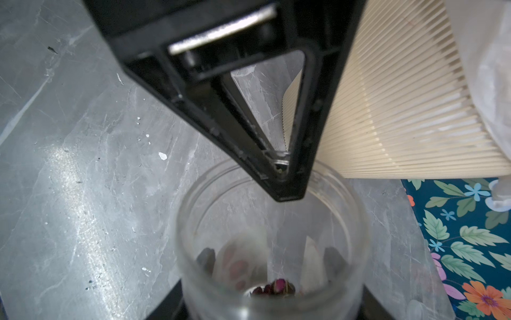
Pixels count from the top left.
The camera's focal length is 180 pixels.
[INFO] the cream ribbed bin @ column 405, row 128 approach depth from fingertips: 8.4 centimetres
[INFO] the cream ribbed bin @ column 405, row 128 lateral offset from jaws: right 11.9 centimetres
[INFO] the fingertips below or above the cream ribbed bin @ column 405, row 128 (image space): below
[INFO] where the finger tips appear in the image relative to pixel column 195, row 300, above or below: above
